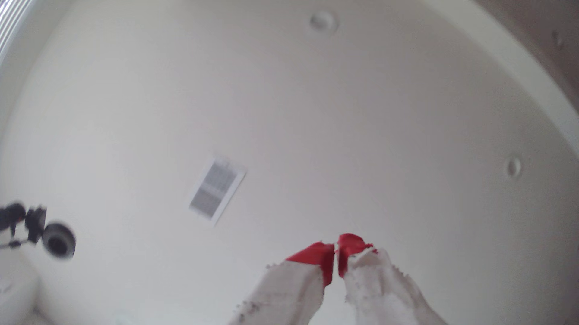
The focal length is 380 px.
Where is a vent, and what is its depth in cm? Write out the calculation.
Location: (222, 176)
Edges: (199, 214), (230, 162)
Span in the image = √((230 - 199)² + (214 - 162)²) = 61 px
Real span ≈ 17.1 cm
Depth = focal length × real span / span in the image = 380 × 17.1 / 61 = 106.5 cm
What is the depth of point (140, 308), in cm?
99.0
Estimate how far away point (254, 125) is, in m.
1.017
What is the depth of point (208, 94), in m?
1.008
